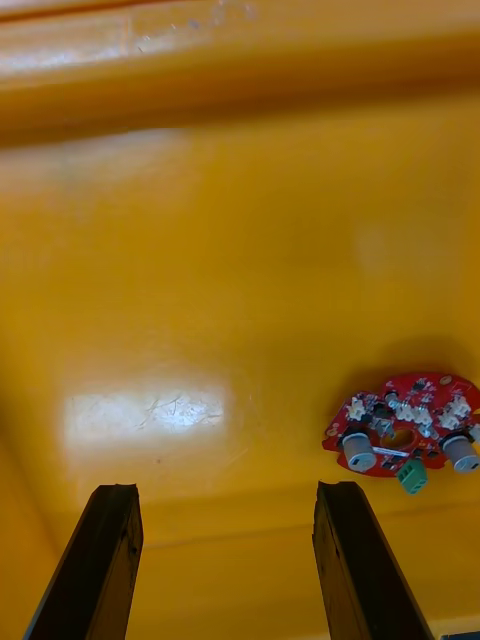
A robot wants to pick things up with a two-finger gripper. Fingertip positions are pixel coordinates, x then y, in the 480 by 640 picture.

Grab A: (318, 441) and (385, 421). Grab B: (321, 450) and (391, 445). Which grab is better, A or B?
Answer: B

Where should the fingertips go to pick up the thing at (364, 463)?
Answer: [[324, 456], [389, 438]]

